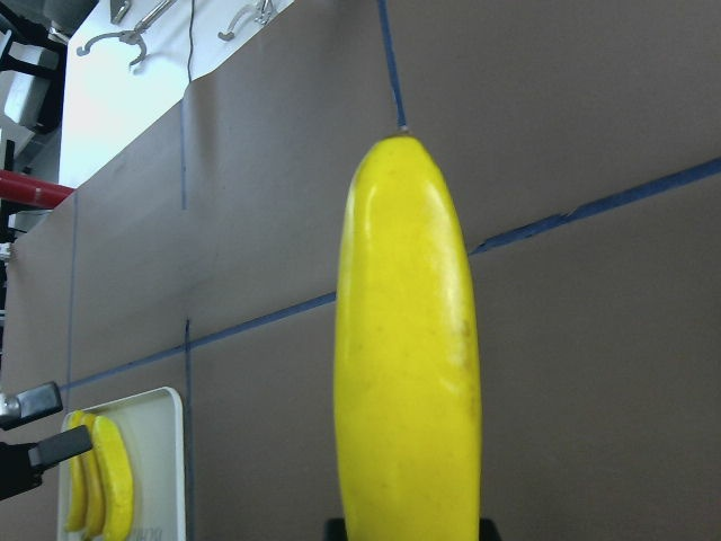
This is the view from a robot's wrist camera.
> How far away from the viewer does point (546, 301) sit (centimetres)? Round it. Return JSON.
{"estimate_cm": 40}
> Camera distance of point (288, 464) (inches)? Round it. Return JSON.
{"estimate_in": 22}
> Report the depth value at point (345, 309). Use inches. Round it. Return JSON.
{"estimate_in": 5}
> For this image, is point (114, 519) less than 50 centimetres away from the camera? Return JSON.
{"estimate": false}
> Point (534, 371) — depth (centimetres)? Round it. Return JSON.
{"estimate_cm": 40}
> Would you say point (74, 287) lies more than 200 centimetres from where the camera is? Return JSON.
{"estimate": false}
